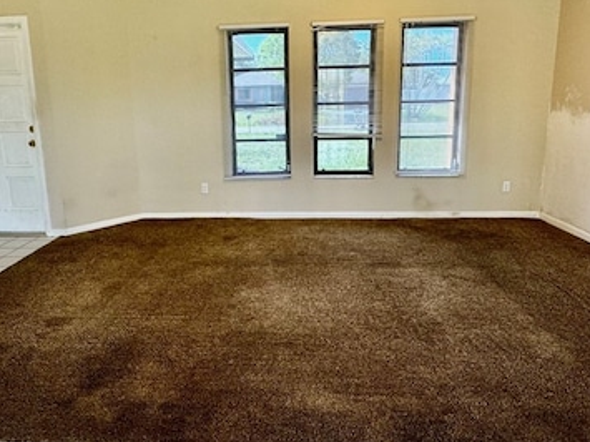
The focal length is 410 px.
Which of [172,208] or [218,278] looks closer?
[218,278]

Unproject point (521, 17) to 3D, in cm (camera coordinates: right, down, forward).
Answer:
(220, -203, 400)

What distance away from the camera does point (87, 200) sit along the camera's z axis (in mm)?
4020

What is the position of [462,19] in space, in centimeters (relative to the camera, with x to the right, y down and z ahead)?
(164, -202, 398)

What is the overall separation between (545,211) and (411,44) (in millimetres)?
2216

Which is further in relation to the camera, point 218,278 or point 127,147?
point 127,147

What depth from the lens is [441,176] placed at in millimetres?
4461

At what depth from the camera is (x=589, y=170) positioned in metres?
3.76

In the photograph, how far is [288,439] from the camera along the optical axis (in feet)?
5.37

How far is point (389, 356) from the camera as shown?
217 cm

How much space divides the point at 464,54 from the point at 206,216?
3.21m

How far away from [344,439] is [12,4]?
164 inches

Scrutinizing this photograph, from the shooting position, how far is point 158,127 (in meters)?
4.31

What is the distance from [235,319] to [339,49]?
3015 mm

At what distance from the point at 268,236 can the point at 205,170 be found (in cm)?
115

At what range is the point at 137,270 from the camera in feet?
10.4

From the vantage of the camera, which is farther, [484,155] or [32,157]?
[484,155]

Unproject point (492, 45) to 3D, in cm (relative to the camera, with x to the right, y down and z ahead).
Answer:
(195, -178, 406)

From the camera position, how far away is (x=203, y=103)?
422 centimetres

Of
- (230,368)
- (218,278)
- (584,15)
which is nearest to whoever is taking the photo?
(230,368)

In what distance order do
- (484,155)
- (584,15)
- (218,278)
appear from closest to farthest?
(218,278), (584,15), (484,155)

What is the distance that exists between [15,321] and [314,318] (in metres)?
1.77

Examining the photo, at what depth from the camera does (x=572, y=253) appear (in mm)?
3579
